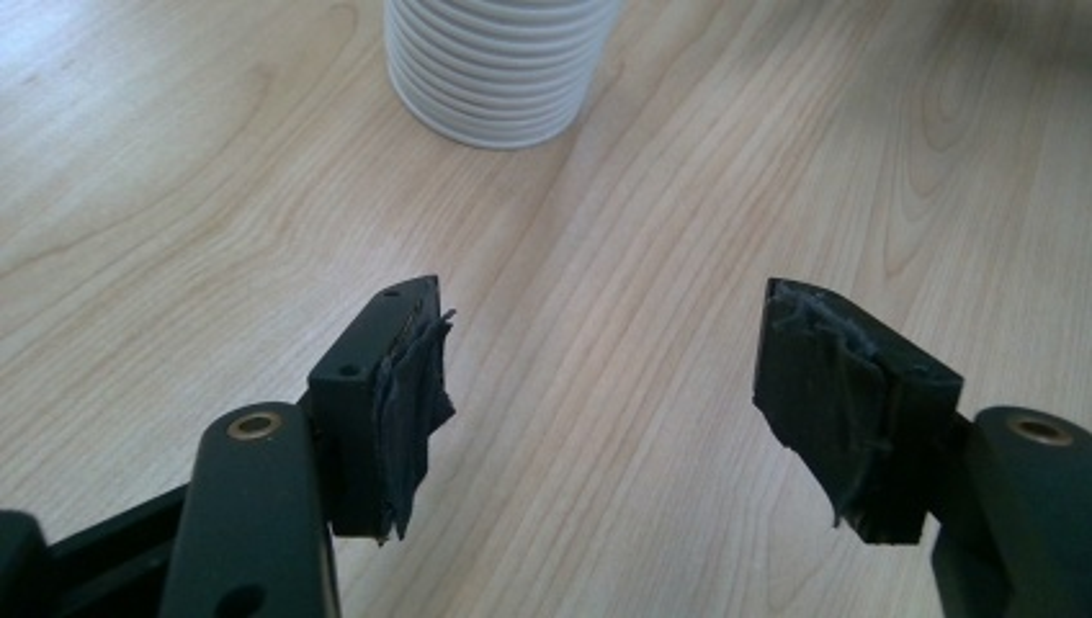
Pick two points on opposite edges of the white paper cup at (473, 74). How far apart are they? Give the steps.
Actual size ≈ 6.7 cm
Endpoints: (390, 74), (593, 74)
Apparent size = 593 - 390 = 203 px
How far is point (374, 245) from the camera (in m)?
0.171
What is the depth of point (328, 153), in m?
0.180
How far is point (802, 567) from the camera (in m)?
0.160
